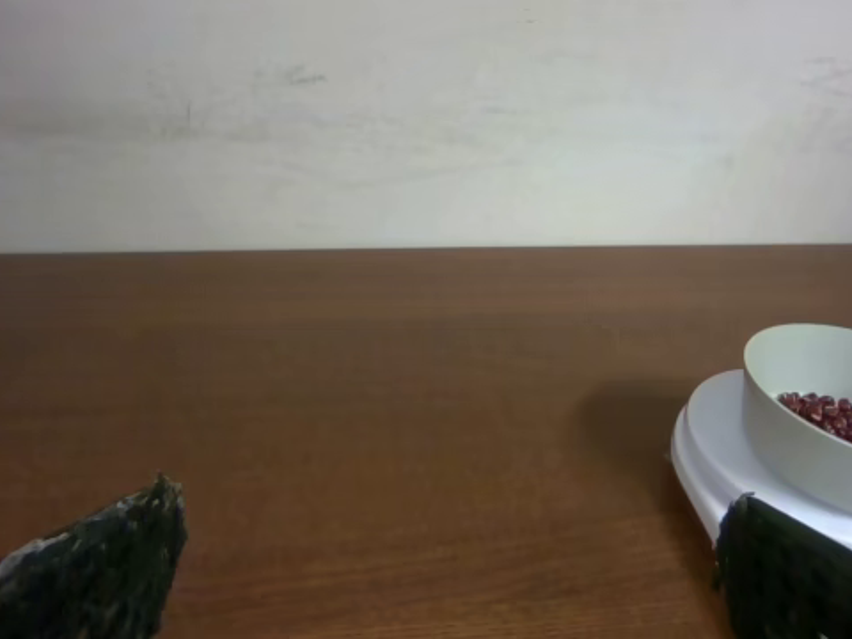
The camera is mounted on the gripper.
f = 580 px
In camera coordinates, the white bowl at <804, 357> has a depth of 0.35 m.
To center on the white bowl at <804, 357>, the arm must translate right.
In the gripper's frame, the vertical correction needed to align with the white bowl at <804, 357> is 0.10 m down.
